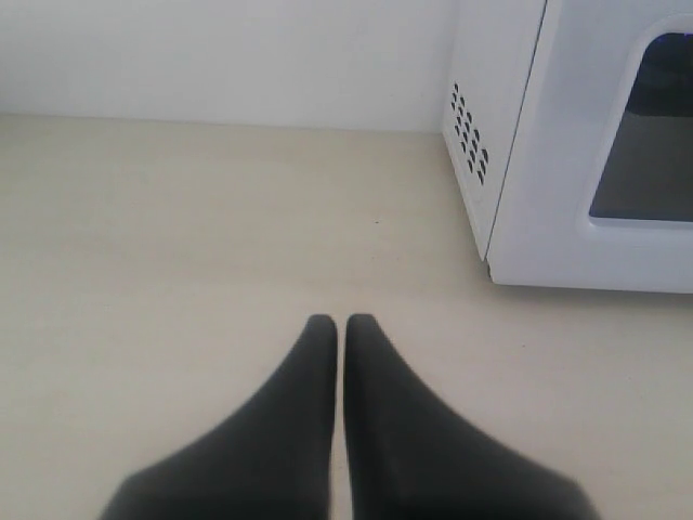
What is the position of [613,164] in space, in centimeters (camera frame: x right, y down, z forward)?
(18.6, -5.0, 37.2)

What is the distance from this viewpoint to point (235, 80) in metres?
0.655

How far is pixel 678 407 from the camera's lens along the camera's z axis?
33.6 centimetres

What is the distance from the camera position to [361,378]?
88mm

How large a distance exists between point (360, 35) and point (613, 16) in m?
0.363

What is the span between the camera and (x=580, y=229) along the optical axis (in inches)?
14.71

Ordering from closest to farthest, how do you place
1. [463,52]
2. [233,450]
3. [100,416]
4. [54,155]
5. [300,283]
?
[233,450] → [100,416] → [300,283] → [463,52] → [54,155]

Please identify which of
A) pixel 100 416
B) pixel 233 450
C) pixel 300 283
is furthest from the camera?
pixel 300 283

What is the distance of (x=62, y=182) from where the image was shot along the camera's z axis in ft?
1.823

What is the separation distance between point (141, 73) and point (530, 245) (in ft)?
1.676

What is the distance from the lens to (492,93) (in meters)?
0.434

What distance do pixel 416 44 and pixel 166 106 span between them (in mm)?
320

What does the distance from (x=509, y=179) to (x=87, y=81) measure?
1.783 feet

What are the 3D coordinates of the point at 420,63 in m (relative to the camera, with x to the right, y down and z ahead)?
(0.090, -0.204, 0.632)

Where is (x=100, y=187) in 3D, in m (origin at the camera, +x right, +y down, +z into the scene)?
(-0.249, -0.049, 0.547)

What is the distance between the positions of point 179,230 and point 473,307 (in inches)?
10.55

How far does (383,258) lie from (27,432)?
0.915ft

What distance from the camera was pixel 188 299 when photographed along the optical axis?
1.339 feet

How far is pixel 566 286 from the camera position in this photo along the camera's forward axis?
402 mm

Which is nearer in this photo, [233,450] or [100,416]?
[233,450]

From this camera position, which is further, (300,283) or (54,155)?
(54,155)

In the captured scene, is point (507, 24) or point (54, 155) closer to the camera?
point (507, 24)

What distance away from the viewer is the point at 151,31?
2.052 ft
